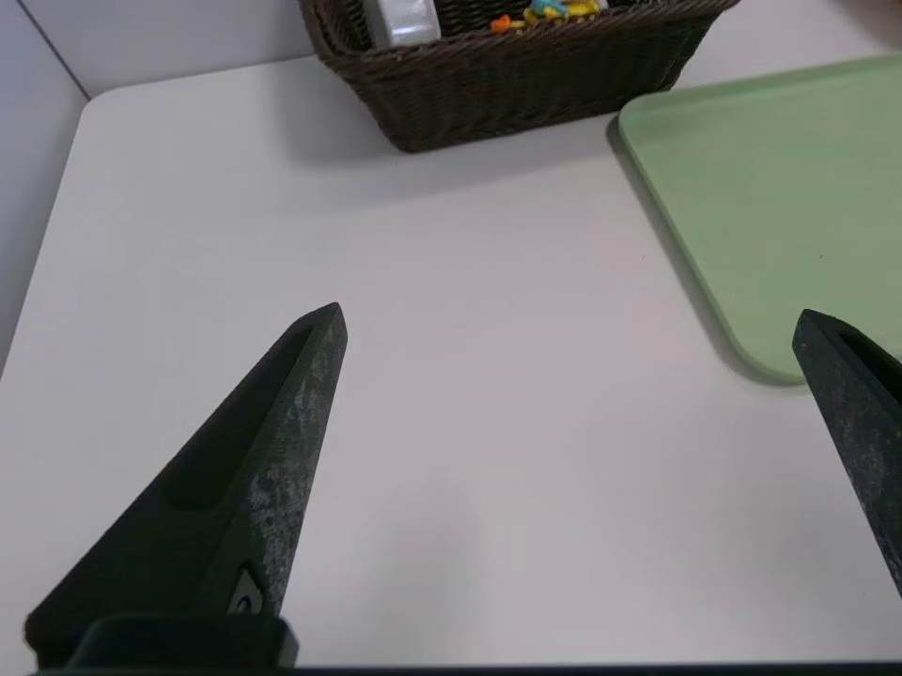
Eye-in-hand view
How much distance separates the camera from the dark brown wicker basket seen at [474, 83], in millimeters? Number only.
409

